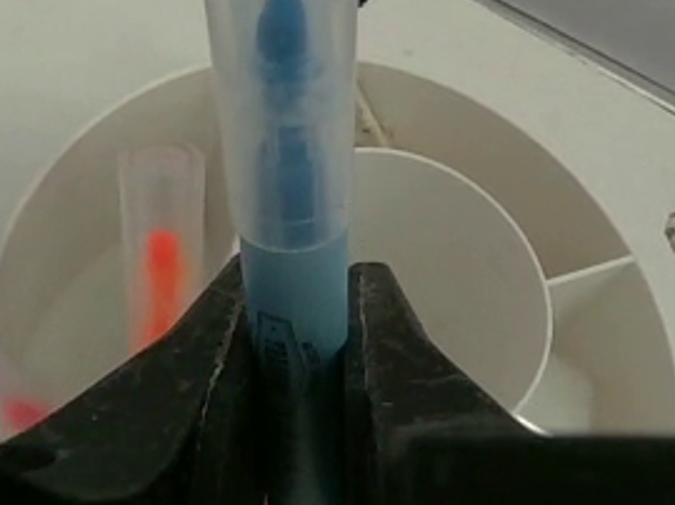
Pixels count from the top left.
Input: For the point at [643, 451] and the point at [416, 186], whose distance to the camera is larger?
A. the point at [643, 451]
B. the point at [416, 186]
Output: B.
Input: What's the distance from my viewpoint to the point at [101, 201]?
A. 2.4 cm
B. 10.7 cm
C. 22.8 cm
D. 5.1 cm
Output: C.
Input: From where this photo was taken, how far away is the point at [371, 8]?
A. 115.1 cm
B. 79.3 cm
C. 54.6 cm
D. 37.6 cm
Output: D.
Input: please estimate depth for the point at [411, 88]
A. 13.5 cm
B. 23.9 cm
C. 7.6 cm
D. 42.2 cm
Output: B.
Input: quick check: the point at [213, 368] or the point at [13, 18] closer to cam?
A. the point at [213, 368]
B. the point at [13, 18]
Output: A.
